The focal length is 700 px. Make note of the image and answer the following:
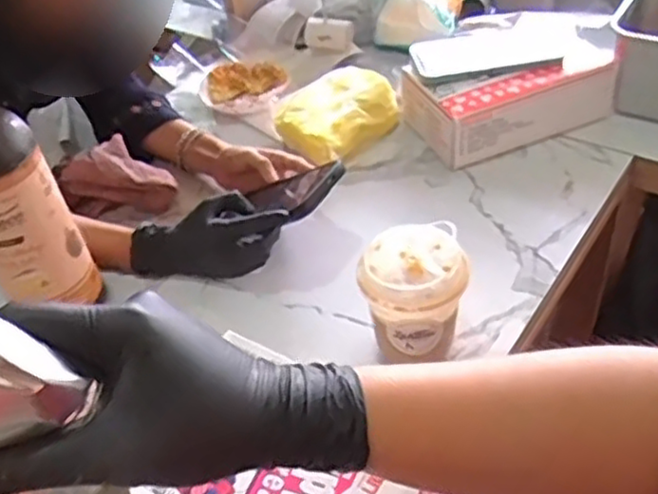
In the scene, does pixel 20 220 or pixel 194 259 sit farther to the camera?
pixel 194 259

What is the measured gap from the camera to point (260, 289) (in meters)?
0.692

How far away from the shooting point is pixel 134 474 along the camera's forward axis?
0.866 feet

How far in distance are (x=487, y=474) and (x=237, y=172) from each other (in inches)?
19.89

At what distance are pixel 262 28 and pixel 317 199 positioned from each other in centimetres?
45.1

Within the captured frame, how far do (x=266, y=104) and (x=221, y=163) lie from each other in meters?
0.172

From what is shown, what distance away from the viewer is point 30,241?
0.587 meters

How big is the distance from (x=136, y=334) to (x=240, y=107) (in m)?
0.647

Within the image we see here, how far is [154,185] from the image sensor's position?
30.46 inches

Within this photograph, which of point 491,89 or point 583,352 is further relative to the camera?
point 491,89

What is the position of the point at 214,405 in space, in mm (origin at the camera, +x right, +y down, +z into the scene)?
(-44, 61, 273)

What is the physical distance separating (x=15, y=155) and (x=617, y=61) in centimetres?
63.5

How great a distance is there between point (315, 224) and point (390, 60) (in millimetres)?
302

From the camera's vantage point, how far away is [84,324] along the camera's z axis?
26.4 cm

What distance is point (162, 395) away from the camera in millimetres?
269

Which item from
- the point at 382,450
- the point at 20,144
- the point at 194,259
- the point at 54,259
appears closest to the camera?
the point at 382,450

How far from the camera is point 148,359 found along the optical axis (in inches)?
10.56

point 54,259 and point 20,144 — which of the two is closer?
point 20,144

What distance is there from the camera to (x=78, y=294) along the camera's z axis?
0.654m

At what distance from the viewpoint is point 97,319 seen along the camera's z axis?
0.871 ft

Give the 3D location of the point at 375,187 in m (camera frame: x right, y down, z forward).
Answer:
(0.052, -0.067, 0.785)

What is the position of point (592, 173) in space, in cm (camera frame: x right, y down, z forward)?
(28.7, -8.0, 75.6)

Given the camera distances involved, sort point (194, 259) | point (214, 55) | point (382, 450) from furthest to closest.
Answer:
point (214, 55) → point (194, 259) → point (382, 450)
